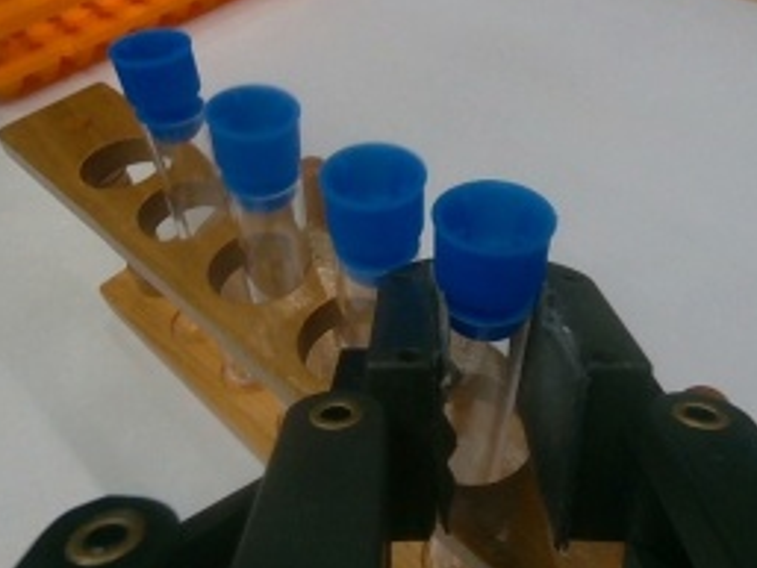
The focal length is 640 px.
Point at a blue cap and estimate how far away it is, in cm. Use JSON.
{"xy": [490, 295], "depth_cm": 8.0}
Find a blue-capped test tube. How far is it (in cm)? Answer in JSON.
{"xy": [251, 113], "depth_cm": 9.3}
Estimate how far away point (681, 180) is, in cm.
27.8
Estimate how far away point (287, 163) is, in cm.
9.5
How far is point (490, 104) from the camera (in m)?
0.33
